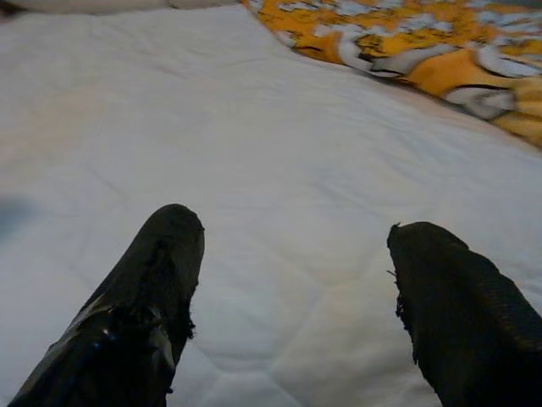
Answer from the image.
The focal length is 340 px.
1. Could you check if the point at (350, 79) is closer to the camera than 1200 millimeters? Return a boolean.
true
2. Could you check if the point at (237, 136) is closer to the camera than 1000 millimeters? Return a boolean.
true
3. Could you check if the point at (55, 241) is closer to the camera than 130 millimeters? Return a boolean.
false
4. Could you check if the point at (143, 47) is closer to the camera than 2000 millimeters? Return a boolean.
true
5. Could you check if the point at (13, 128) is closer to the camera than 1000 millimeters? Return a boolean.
true
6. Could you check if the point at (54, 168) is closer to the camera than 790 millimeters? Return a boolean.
true
